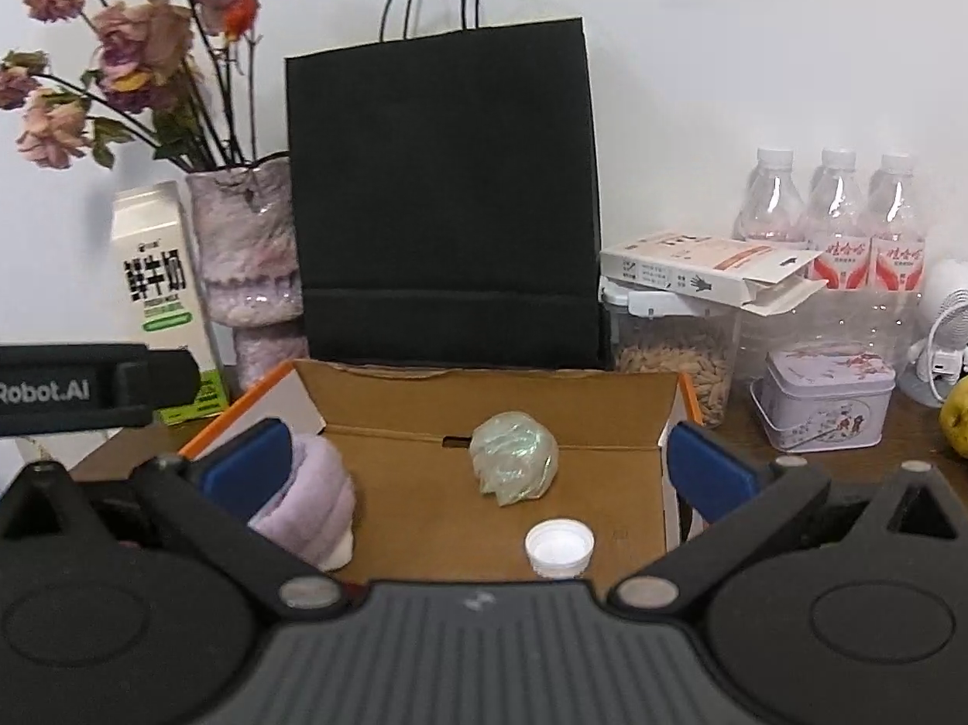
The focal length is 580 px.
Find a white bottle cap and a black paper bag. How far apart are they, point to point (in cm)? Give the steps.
White bottle cap: at (559, 548), depth ≈ 31.1 cm
Black paper bag: at (445, 195), depth ≈ 42.9 cm
Difference in the image plane ≈ 23.4 cm
Depth difference = 42.9 - 31.1 = 11.8 cm
Straight-line distance = √(difference in the image plane² + depth difference²) = √(23.4² + 11.8²) = 26.2 cm
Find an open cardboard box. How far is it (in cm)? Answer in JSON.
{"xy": [635, 493], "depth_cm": 38.1}
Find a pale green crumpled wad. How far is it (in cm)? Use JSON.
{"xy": [515, 456], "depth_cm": 36.1}
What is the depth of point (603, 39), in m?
0.47
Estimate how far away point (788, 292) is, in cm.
36.4
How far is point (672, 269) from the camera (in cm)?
39.9
